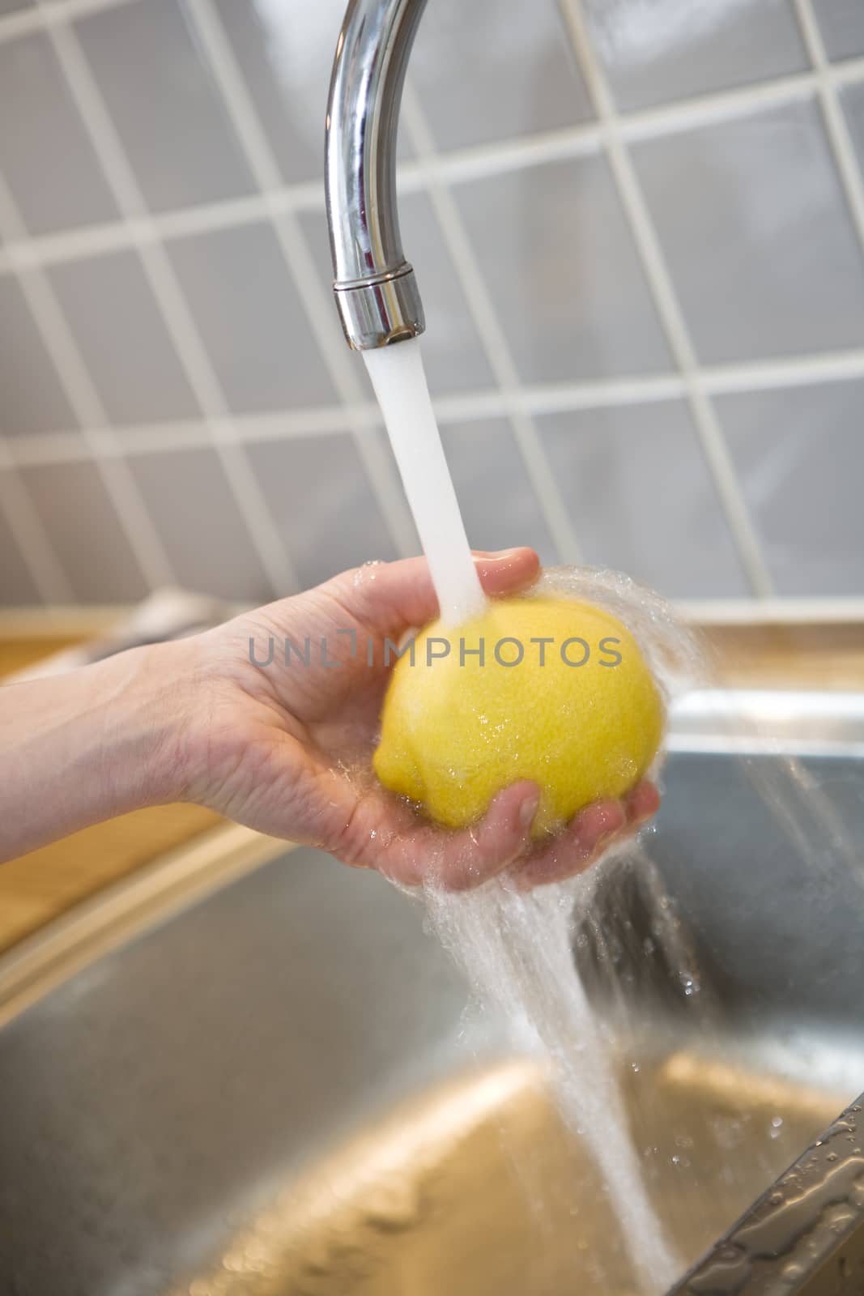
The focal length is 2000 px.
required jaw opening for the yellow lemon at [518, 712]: 68 mm
